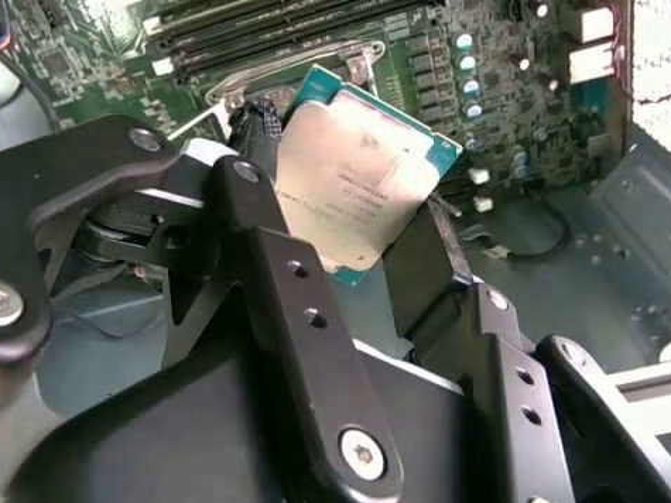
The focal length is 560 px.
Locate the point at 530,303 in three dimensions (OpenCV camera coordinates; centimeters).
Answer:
(9.9, 2.6, 29.4)

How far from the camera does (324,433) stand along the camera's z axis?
6.6 cm

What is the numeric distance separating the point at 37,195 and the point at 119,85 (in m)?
0.247

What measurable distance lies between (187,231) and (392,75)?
0.228 m

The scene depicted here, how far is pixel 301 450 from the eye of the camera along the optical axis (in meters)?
0.065

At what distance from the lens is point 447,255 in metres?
0.138

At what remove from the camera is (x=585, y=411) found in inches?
4.29

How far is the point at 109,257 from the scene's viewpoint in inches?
4.03

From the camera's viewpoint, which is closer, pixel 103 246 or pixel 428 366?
pixel 103 246

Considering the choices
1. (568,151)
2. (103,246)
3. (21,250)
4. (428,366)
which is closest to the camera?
(21,250)

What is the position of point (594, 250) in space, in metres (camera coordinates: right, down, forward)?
(0.137, -0.001, 0.306)

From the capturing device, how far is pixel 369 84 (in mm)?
305

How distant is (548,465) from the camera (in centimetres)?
8.4

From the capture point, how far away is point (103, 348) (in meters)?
0.354

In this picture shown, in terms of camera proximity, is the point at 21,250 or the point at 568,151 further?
the point at 568,151

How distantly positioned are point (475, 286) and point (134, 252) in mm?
75

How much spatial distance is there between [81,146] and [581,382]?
0.103 meters

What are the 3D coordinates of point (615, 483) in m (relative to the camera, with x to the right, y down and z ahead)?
(0.048, 0.040, 0.100)

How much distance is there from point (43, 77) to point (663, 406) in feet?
1.129

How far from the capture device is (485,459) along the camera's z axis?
8.4cm

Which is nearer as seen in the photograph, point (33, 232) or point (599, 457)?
point (33, 232)

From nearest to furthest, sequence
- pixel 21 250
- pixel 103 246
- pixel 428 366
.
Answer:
pixel 21 250 → pixel 103 246 → pixel 428 366

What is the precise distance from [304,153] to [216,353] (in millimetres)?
76
